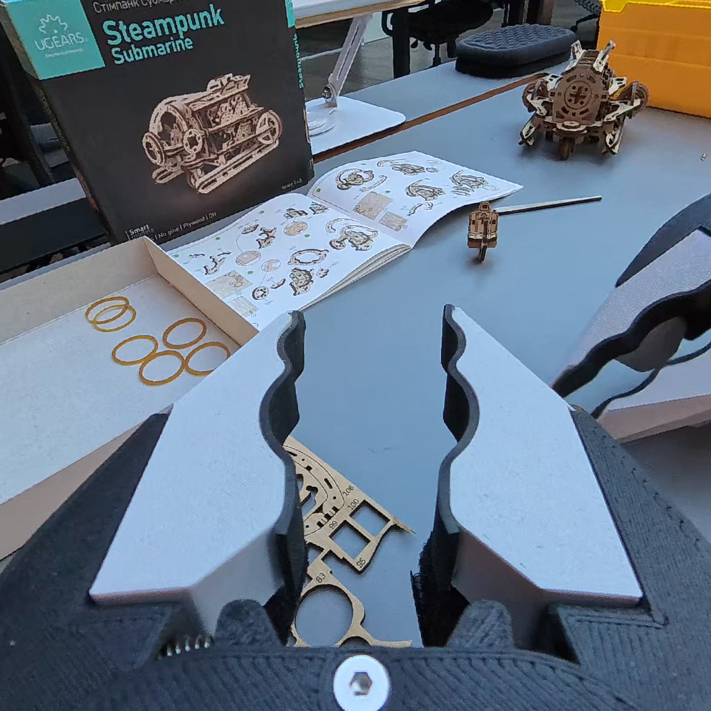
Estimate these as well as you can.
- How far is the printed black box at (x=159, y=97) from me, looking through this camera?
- 35.0 cm
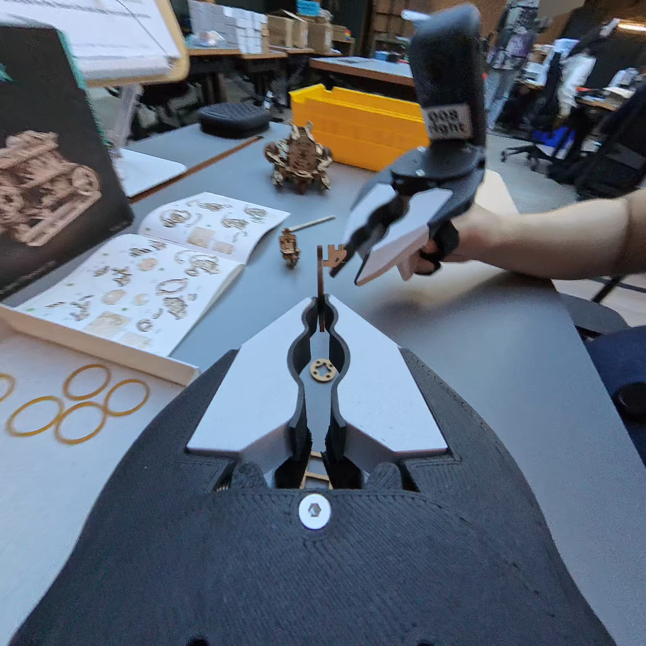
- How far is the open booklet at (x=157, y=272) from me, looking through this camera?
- 27.5 cm
